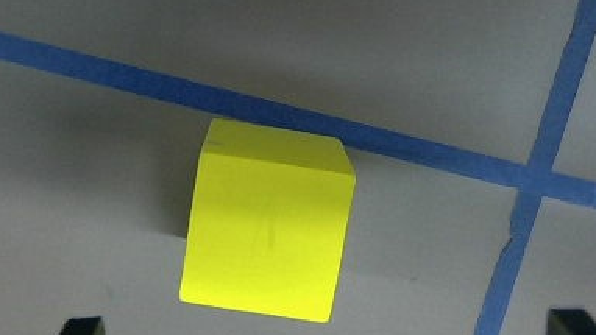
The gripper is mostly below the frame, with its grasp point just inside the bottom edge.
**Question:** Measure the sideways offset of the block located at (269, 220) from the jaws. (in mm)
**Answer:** Estimate: 11 mm to the left.

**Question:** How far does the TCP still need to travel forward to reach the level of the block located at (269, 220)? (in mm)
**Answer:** Around 50 mm to go.

